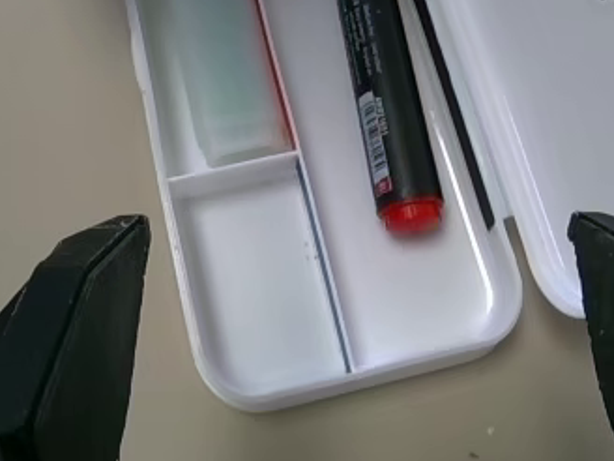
The range from the camera to the red-and-black marker pen @ column 377, row 44 is 21 cm.
The surface at column 350, row 253 lies at roughly 20 cm from the camera.
The camera sees the surface at column 380, row 422 at a depth of 20 cm.
Measured from the camera, the surface at column 219, row 141 is 21 cm away.
Relative to the camera, the surface at column 208, row 330 sits at a depth of 20 cm.
In the real scene, the surface at column 219, row 141 and the red-and-black marker pen @ column 377, row 44 are separated by 5 cm, point to point.
